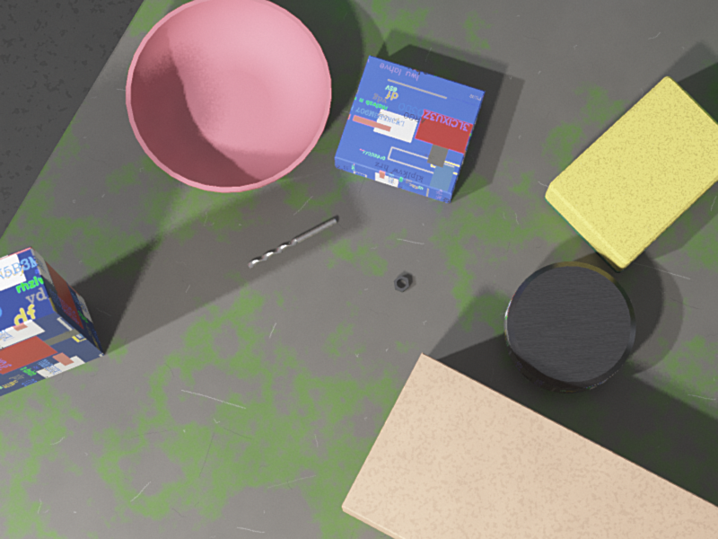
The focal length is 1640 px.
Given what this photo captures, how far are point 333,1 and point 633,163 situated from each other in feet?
0.79

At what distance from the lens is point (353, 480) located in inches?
42.91

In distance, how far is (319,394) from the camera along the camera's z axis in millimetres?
1101

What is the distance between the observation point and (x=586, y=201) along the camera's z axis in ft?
3.57

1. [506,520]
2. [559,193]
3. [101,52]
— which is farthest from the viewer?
[101,52]

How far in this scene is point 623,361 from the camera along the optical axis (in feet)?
3.52

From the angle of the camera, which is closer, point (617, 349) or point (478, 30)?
point (617, 349)

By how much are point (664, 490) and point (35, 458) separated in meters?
0.41

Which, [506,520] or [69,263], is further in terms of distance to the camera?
[69,263]

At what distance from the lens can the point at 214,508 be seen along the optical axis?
1.09m

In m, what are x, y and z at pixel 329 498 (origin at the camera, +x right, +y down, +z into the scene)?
(-0.019, 0.152, 1.088)

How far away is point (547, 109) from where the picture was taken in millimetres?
1138

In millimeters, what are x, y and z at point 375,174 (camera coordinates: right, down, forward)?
(11, -64, 1113)

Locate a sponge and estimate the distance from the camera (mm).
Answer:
(639, 175), 1091 mm

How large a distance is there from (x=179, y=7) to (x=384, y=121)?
16.0 cm

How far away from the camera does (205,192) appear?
112.7cm

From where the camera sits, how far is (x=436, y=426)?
102.7cm

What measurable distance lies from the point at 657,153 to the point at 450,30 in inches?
6.74

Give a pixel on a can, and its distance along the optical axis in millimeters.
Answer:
(569, 327), 1073 millimeters
